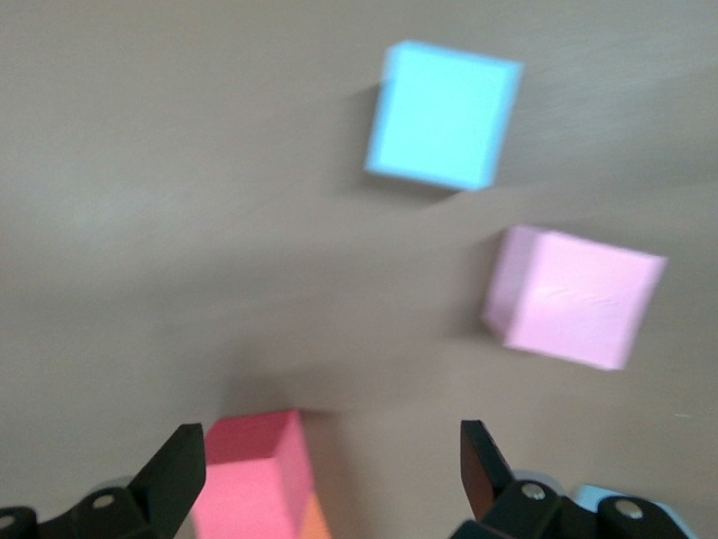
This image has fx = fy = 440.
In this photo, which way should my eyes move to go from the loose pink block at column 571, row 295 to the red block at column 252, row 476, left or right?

left

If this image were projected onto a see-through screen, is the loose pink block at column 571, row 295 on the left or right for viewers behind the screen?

left

